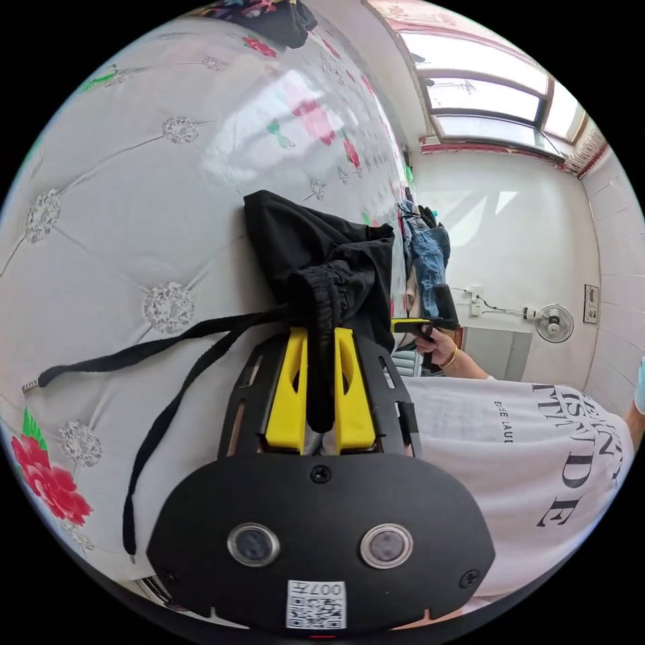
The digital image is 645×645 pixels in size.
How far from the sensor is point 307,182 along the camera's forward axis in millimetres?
179

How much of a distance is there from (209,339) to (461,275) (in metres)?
2.43

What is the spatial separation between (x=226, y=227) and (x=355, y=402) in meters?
0.13

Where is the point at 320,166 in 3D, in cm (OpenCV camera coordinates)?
(-0.5, -21.5, 19.8)

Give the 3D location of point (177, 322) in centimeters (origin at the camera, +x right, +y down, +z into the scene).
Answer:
(-8.3, -0.3, 8.8)

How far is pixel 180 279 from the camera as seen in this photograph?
87mm

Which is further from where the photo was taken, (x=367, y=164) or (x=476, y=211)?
(x=476, y=211)

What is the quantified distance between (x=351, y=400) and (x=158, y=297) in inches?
4.35

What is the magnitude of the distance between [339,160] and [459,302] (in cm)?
211.6

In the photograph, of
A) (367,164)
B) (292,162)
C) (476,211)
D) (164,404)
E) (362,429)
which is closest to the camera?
(362,429)

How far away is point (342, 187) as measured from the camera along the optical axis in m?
0.25

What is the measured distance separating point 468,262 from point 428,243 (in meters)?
1.38

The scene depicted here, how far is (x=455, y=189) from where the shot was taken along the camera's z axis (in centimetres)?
156.4

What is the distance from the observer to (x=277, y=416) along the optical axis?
68 mm

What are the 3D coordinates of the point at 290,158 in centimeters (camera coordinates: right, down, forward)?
(-3.6, -18.0, 15.1)

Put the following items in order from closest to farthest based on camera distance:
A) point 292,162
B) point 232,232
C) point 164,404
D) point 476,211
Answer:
point 164,404, point 232,232, point 292,162, point 476,211

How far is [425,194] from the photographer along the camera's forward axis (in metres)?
1.80

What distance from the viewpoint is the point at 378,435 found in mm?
62

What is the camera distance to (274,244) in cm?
12.8

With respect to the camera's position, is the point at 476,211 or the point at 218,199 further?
the point at 476,211

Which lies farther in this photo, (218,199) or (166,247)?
(218,199)

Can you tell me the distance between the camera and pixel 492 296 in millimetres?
1534

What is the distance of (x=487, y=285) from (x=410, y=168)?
1685 millimetres
